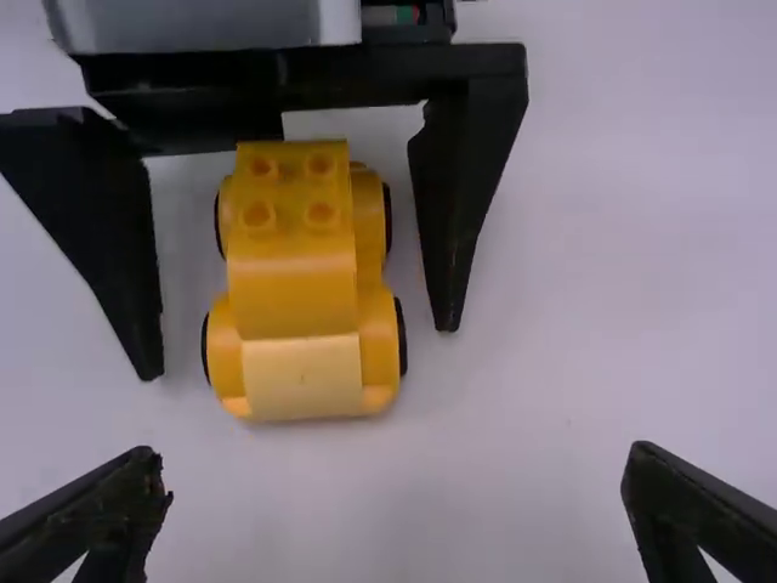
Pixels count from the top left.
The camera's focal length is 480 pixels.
1. How far is the yellow taxi seen at (294, 289) displaced sideways from the gripper fingers (inches)?
left: 1.0
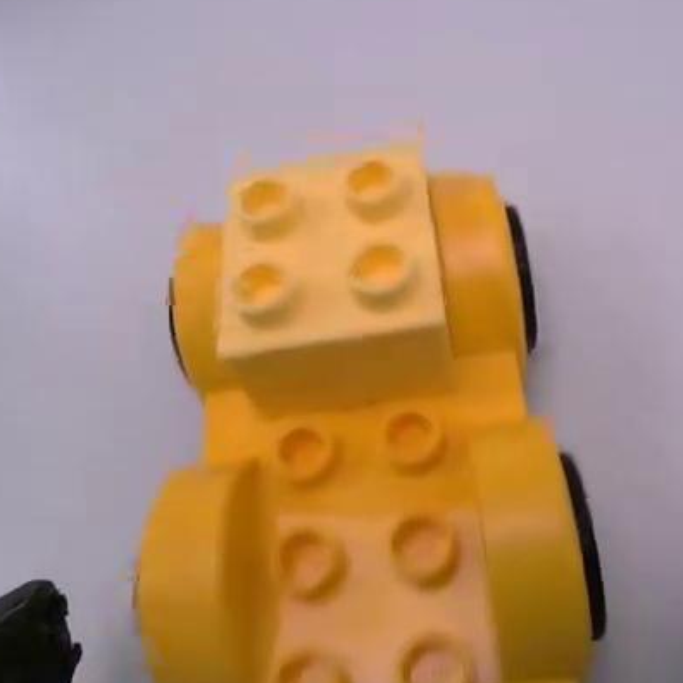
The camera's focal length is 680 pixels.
2. How far is the paler yellow block seen at (338, 275) displaced sideways from the gripper fingers (inches)?
left: 0.3
